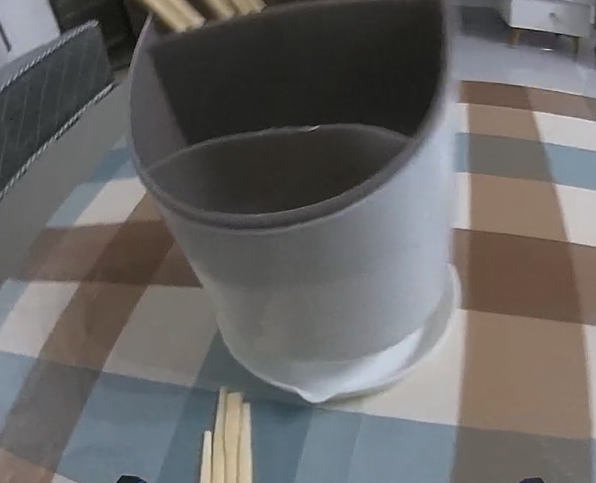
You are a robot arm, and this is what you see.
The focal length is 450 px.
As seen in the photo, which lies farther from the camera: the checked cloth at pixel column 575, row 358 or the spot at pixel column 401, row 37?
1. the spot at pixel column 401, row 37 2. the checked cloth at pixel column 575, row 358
2
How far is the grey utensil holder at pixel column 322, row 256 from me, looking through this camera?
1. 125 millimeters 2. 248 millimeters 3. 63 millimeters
1
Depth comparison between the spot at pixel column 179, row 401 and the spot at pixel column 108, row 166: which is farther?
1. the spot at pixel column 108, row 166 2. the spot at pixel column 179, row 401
1
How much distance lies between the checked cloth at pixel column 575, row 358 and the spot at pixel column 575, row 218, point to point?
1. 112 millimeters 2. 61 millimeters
1
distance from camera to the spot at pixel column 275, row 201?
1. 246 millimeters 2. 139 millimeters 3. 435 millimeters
2
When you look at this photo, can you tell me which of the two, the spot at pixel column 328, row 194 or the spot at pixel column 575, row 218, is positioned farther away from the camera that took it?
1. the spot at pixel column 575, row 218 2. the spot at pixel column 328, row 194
1
